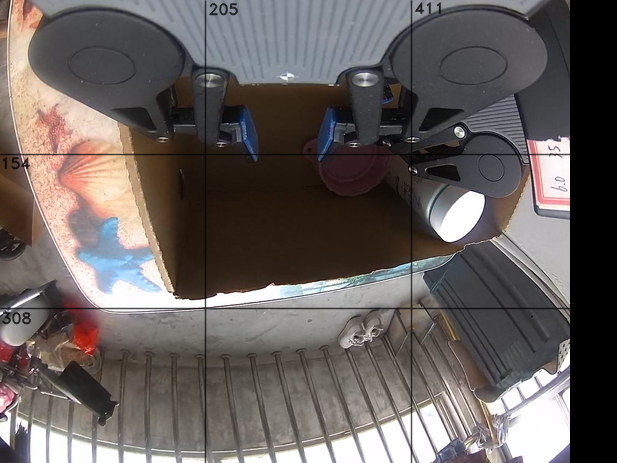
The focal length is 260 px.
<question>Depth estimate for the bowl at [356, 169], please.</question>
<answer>236 mm</answer>
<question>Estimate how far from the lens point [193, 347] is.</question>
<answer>1183 mm</answer>
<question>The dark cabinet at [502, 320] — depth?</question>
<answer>722 mm</answer>
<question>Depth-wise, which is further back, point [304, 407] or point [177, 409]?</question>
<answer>Point [304, 407]</answer>
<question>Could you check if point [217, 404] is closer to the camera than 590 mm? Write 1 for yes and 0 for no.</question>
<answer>0</answer>
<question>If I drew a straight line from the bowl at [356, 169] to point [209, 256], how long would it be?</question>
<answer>148 mm</answer>
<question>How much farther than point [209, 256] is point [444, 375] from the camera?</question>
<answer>1147 mm</answer>
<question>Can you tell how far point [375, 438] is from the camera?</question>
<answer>1005 mm</answer>
